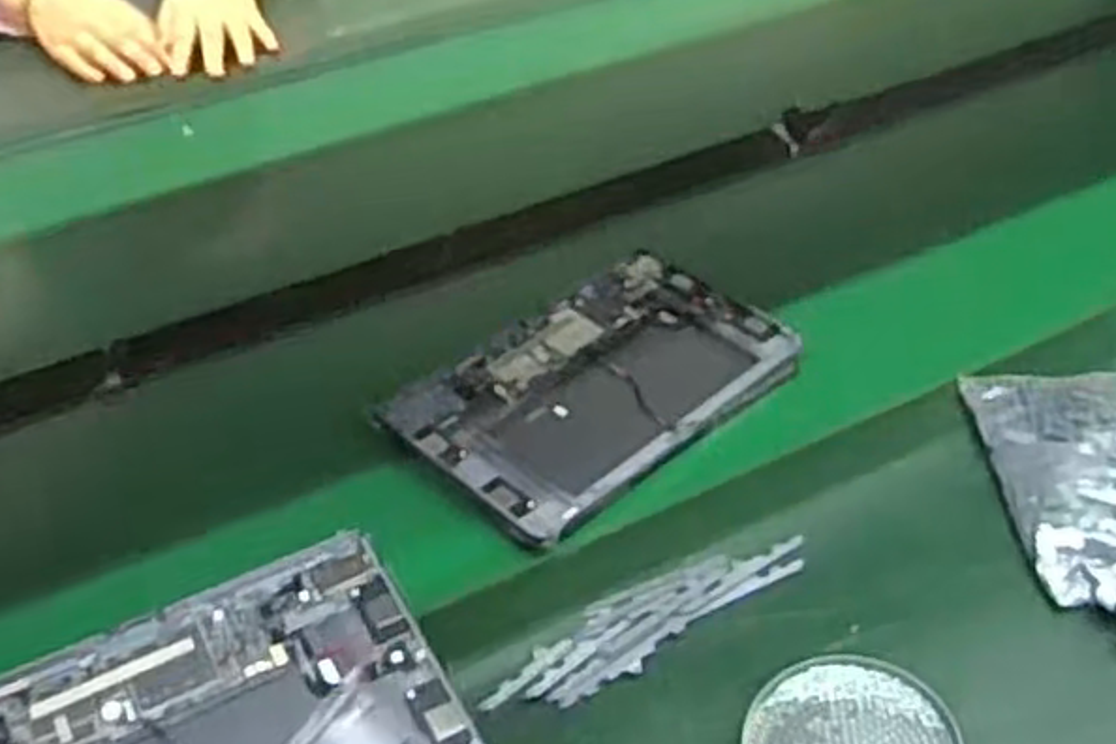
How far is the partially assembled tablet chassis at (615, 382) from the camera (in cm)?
81.6
